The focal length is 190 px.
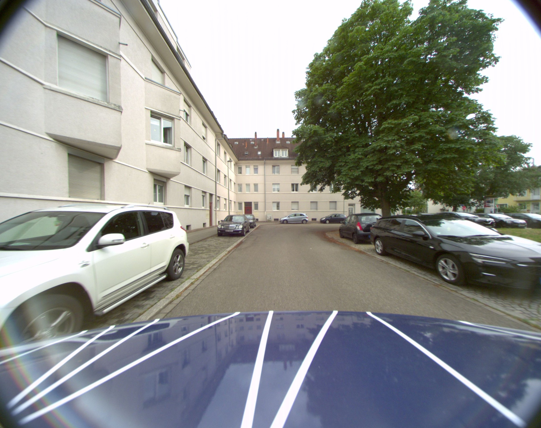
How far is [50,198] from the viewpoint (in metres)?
5.21

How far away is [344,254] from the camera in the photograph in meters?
7.83

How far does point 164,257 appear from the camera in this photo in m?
3.91

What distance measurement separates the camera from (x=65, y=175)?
221 inches

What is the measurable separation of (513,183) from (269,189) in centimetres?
3790

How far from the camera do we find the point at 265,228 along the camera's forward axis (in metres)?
20.4

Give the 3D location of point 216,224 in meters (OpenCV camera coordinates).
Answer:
(-5.80, 0.88, 20.02)

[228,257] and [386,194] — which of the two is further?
[386,194]

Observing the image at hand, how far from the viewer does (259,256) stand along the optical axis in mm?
7346

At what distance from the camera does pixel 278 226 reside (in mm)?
21991

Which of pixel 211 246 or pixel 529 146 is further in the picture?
pixel 529 146

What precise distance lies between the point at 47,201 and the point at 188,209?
8.38 meters

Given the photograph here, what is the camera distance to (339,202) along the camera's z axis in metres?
31.3

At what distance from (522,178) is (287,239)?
4685 cm

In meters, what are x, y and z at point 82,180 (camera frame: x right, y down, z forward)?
(-6.19, -1.16, 6.21)

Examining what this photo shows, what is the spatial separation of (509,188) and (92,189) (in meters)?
50.8

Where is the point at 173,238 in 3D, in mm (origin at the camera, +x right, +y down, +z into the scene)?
(-2255, 518, 4354)

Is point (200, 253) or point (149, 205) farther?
point (149, 205)

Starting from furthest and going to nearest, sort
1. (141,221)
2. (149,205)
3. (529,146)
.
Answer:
(529,146) → (149,205) → (141,221)

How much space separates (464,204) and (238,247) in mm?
41484

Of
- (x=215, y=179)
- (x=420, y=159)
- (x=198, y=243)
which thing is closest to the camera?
(x=198, y=243)

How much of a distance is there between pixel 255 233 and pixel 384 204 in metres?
10.8

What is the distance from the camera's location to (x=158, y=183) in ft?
33.9
